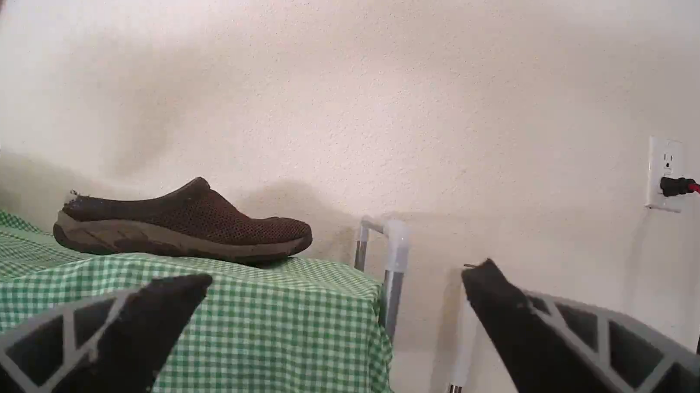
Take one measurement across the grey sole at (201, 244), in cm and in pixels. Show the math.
True size ≈ 22.9 cm
Edges: (53, 230), (293, 254)
Apparent size = √((293 - 53)² + (254 - 230)²) = 241 px
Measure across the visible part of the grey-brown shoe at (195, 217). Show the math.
True size ≈ 24.9 cm
Edges: (62, 209), (308, 225)
Apparent size = √((308 - 62)² + (225 - 209)²) = 247 px
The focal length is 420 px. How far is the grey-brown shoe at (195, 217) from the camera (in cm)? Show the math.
Distance = focal length · true size / apparent size = 420 · 24.9 / 247 = 42.3 cm
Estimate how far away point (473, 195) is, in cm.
59.7
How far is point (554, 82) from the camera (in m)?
0.620
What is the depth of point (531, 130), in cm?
61.0
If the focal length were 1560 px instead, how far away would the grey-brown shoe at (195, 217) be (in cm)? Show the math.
Distance = focal length · true size / apparent size = 1560 · 24.9 / 247 = 157.3 cm
